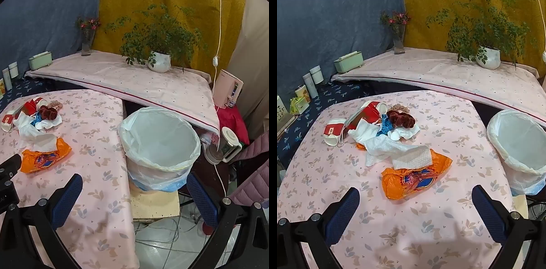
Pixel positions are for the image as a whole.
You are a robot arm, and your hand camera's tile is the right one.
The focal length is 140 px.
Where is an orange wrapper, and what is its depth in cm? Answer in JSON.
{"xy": [414, 177], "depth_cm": 28.8}
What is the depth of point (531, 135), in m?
0.379
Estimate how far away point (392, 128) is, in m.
0.358
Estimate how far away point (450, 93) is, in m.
0.510
